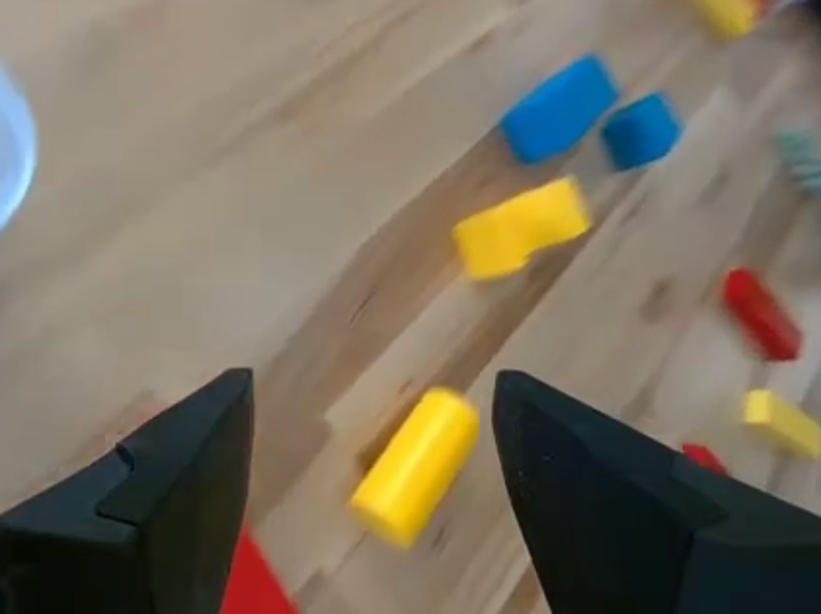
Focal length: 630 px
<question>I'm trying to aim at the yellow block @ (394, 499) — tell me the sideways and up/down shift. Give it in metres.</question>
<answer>Approximately 0.016 meters right and 0.106 meters down.</answer>
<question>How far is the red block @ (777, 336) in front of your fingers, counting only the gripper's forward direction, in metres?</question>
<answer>Approximately 0.305 meters.</answer>
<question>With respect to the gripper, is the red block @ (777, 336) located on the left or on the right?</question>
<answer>The answer is right.</answer>
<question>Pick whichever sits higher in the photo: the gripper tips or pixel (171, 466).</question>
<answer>In the photo, the gripper tips appear higher than pixel (171, 466).</answer>
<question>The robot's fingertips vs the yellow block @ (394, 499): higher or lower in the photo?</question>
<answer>In the photo, the robot's fingertips appear higher than the yellow block @ (394, 499).</answer>
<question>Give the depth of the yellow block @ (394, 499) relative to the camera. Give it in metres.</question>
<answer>0.249 meters from the camera.</answer>
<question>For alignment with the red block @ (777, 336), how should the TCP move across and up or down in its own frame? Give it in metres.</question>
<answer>Go 0.303 meters right and 0.123 meters down.</answer>
